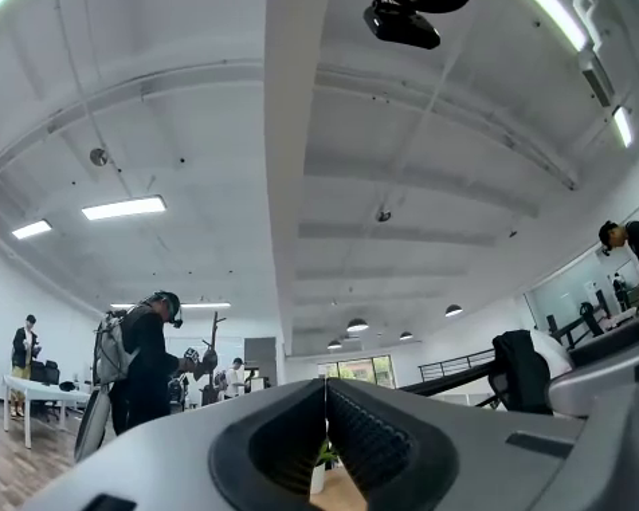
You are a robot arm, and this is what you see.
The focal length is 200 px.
**Question:** The spot at pixel <443, 211> and the spot at pixel <395, 264>: how much farther off is the second one?
**Answer:** By about 1.52 m.

**Question:** The spot at pixel <279, 192> and the spot at pixel <400, 321>: how much farther off is the second one?
**Answer:** By about 6.92 m.

**Question:** The spot at pixel <212, 193> and the spot at pixel <310, 299>: how much farther off is the second one?
**Answer:** By about 3.26 m.

**Question:** how far the spot at pixel <212, 193> from the spot at pixel <400, 321>
**Answer:** Approximately 8.30 m.

**Question:** What depth would a depth sensor at the camera report for the spot at pixel <179, 180>?
**Answer:** 2.76 m or so.

